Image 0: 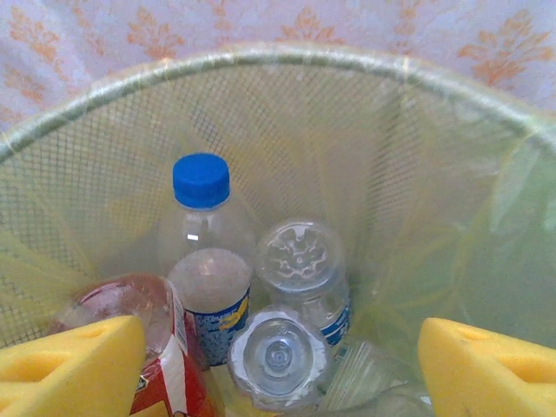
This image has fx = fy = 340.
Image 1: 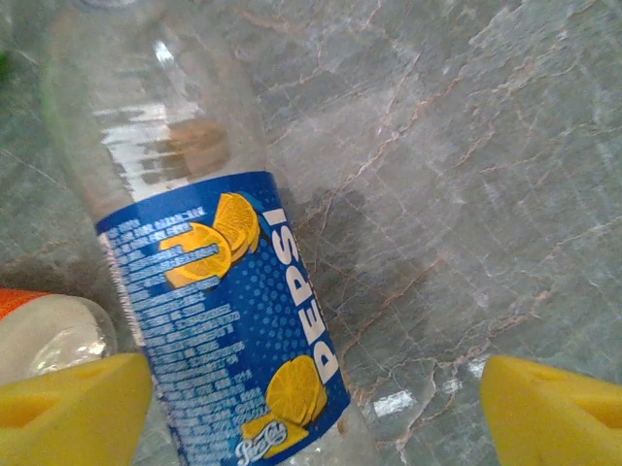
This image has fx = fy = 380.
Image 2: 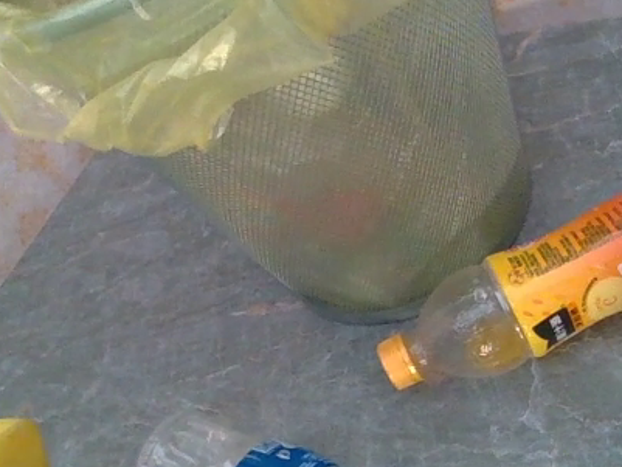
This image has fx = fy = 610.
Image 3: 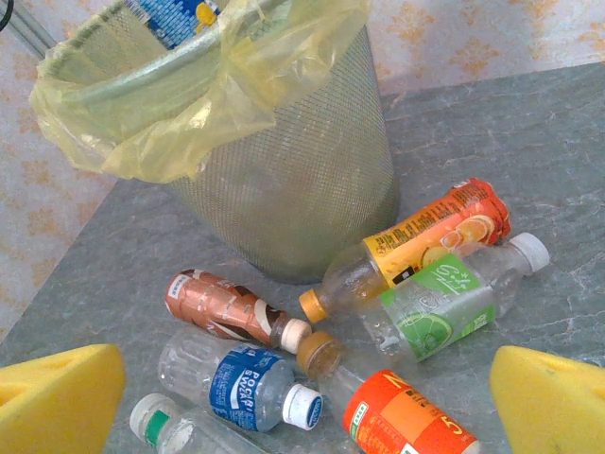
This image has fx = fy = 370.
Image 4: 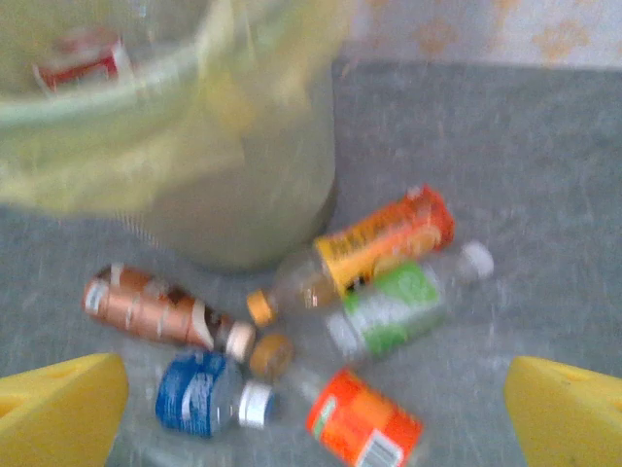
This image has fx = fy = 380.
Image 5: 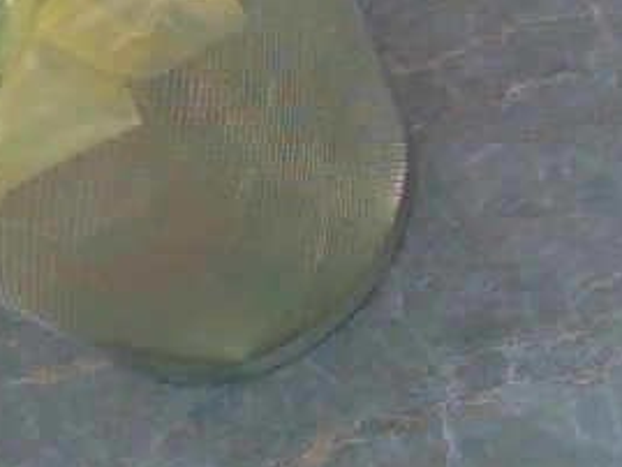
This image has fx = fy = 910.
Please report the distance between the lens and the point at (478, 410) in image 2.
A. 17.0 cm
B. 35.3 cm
B
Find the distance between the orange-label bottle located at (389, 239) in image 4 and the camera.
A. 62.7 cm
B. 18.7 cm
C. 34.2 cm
C
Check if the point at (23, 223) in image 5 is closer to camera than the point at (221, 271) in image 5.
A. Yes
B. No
A
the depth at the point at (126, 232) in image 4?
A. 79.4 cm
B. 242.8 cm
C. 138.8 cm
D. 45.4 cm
D
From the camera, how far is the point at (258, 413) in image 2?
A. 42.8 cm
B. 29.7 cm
A
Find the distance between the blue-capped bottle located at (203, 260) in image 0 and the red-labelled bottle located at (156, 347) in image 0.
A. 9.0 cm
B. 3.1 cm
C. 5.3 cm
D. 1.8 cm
C
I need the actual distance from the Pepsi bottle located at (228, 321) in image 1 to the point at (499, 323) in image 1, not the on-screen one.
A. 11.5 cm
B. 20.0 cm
A
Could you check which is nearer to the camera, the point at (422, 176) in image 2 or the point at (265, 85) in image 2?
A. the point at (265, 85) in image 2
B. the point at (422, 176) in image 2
A
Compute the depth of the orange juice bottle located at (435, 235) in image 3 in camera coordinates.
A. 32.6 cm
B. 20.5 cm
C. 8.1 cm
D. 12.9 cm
A
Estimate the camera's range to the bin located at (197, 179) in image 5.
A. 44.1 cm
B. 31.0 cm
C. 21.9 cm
B
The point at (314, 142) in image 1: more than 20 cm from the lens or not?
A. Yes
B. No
B
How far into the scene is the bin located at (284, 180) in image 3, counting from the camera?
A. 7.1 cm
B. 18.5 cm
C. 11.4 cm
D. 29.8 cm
D
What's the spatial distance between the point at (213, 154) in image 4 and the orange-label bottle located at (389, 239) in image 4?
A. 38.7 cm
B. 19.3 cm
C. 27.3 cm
B
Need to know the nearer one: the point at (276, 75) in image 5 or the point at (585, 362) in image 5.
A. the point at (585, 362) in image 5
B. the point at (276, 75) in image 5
B
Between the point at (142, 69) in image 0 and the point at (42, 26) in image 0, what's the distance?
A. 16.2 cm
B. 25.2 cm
B
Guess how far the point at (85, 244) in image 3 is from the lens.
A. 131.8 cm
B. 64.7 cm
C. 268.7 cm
B
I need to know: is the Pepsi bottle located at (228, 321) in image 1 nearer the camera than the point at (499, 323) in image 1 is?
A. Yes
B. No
A
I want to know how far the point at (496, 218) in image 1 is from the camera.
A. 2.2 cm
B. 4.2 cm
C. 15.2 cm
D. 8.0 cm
C
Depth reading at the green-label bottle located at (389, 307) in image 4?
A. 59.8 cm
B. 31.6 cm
B
